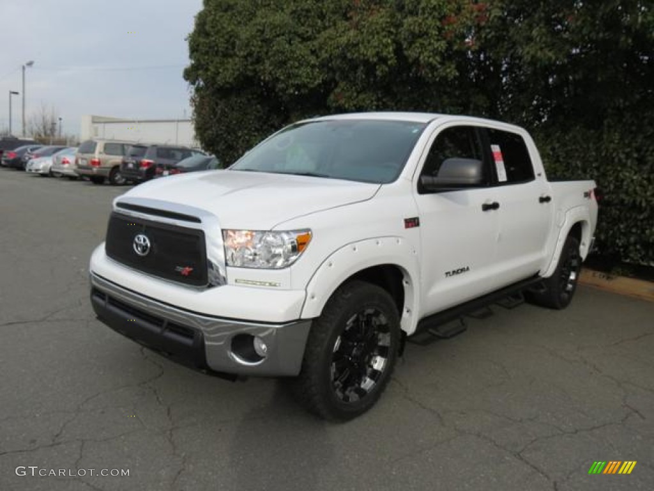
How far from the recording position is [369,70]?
27.9 feet

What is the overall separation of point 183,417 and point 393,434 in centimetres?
124

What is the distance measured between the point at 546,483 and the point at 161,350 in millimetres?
2118

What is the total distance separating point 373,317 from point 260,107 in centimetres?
950

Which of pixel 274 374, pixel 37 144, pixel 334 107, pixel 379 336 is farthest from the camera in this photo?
pixel 37 144

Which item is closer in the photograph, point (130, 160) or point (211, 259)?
point (211, 259)

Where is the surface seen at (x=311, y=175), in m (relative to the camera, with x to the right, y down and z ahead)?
(-0.11, -0.48, 3.82)

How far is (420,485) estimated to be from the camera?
274 cm

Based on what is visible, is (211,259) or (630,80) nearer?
(211,259)

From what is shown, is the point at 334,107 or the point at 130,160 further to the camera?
the point at 130,160

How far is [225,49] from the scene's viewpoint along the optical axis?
1128 centimetres

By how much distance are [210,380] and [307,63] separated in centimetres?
740

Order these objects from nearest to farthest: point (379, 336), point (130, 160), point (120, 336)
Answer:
point (379, 336) < point (120, 336) < point (130, 160)

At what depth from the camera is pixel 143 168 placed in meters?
19.4

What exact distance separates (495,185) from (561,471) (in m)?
2.25

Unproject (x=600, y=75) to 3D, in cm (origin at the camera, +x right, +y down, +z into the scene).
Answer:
(301, -187, 611)

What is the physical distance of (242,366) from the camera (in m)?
2.82

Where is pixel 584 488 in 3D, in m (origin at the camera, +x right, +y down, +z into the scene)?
(1.29, 1.22, 2.77)

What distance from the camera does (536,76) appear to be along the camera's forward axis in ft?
23.7

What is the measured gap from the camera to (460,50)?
24.2ft

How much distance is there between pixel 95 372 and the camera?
3.84m

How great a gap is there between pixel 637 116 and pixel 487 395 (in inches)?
174

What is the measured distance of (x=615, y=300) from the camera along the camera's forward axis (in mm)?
6469
